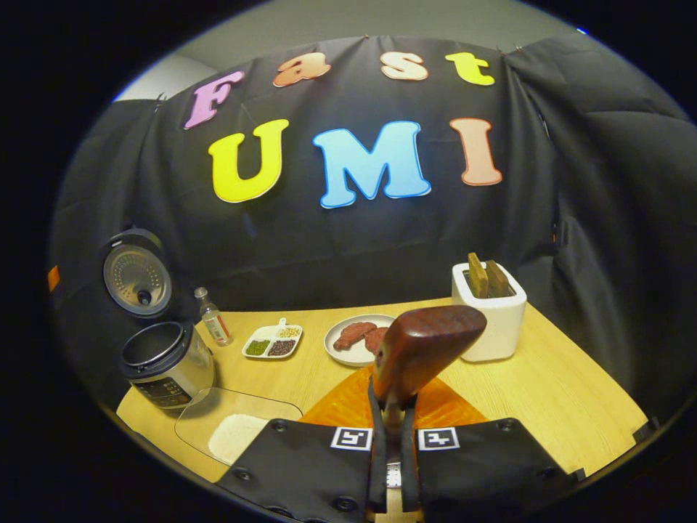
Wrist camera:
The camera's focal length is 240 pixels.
[INFO] closer: the spot at pixel [425, 176] or the little bottle: The little bottle
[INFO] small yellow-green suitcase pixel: Small yellow-green suitcase not found
[INFO] small divided dish position in the image: [274, 342]
[INFO] 3D distance between the wooden table near [566, 392] and the spot at pixel [427, 322]: 0.416 meters
[INFO] the spot at pixel [364, 195] depth: 0.746 meters
